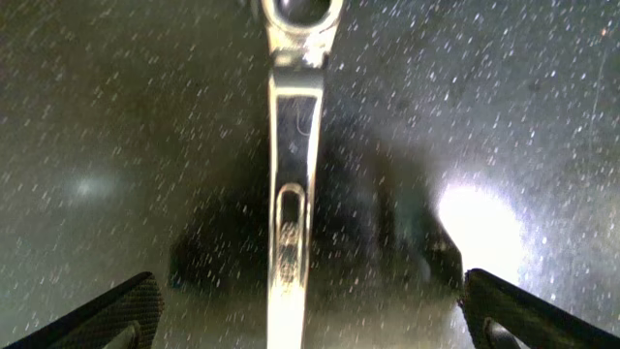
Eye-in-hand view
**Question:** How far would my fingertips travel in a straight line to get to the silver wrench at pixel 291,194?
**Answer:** 3.0 cm

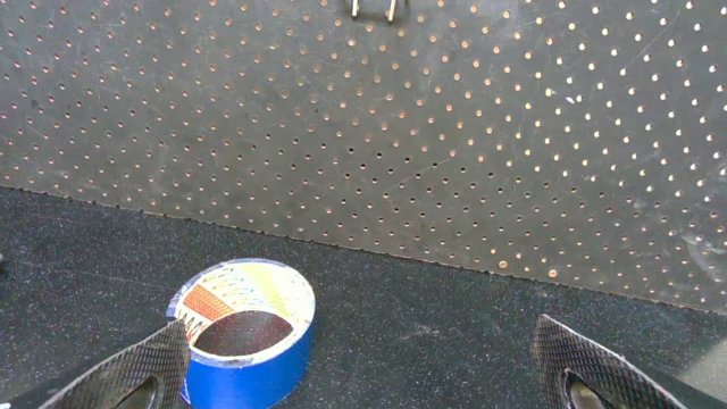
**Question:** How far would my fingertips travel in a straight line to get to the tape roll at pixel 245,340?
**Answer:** 20.3 cm

